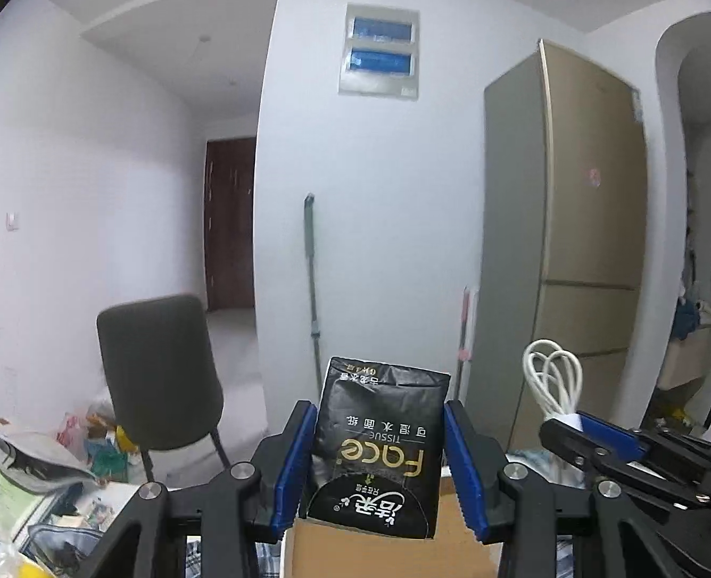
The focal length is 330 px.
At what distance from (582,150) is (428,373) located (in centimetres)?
106.3

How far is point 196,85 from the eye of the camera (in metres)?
2.404

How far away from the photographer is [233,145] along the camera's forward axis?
353.8 cm

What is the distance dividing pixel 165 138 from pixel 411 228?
2.657 m

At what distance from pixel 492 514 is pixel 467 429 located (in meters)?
0.036

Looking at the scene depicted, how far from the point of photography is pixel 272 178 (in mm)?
1219

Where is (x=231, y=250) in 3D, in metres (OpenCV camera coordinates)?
(-1.505, -0.485, 3.778)

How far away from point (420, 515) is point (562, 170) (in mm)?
1026

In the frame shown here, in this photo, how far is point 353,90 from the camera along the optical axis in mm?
1168

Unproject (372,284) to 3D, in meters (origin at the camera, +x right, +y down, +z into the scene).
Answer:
(0.068, -0.019, 1.335)

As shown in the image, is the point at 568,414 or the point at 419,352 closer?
the point at 568,414

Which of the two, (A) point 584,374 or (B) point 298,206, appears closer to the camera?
(A) point 584,374

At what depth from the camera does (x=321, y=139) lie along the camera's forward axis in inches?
47.49

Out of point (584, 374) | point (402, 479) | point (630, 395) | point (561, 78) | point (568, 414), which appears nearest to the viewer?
point (402, 479)

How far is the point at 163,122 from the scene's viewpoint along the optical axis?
93.21 inches

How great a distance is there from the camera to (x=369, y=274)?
4.355 ft

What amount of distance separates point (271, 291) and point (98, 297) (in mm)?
1467

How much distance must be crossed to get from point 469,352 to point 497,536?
4.848 ft

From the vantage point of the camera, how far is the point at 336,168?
123.6 centimetres

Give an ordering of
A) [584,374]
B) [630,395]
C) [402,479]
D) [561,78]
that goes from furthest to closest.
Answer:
[630,395] > [584,374] > [561,78] > [402,479]

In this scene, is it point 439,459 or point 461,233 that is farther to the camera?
point 461,233

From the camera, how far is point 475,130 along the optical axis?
48.62 inches

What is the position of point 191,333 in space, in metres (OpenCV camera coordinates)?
(-0.491, 0.121, 0.882)
